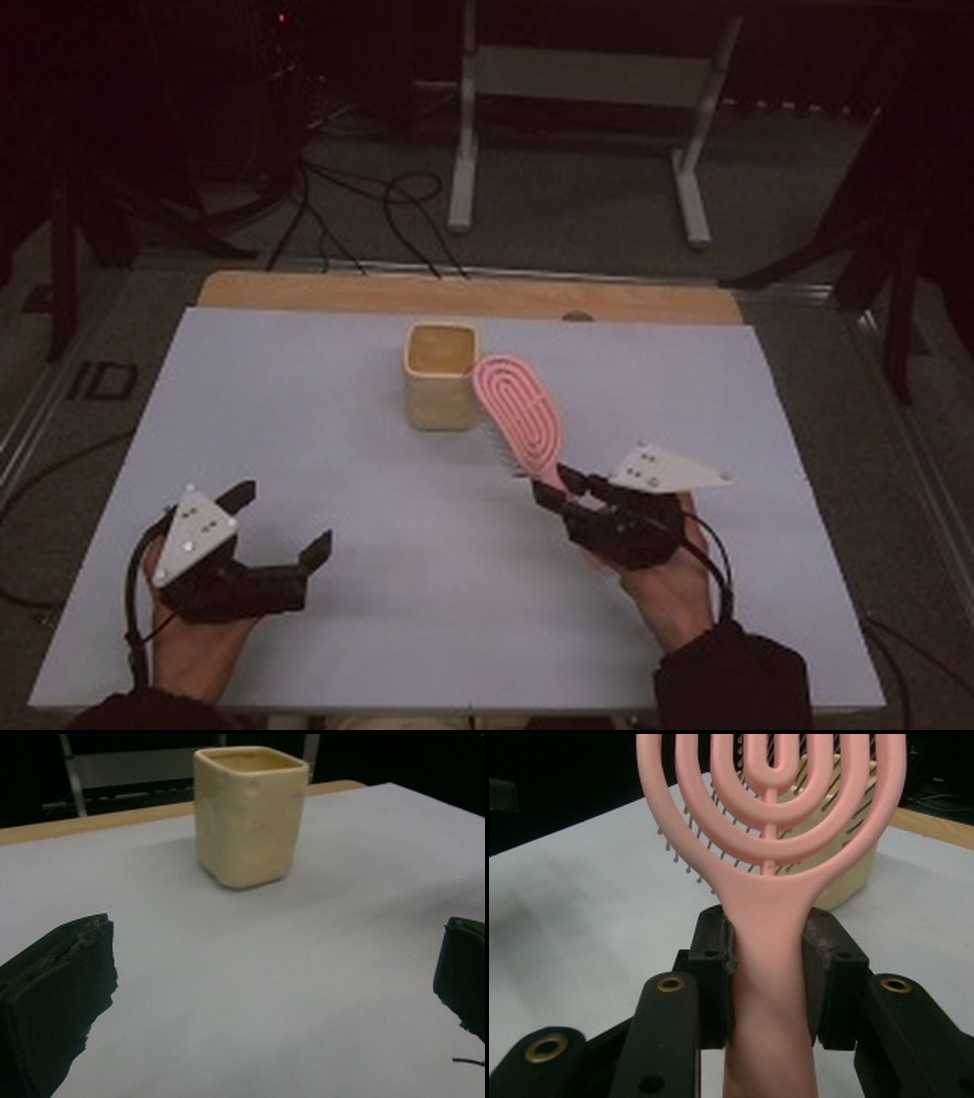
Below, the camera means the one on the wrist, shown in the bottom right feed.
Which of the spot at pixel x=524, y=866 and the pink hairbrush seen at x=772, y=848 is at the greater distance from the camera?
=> The spot at pixel x=524, y=866.
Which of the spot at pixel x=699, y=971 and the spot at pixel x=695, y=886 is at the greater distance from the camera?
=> The spot at pixel x=695, y=886.
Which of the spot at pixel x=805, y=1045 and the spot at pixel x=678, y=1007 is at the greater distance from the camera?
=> The spot at pixel x=805, y=1045.
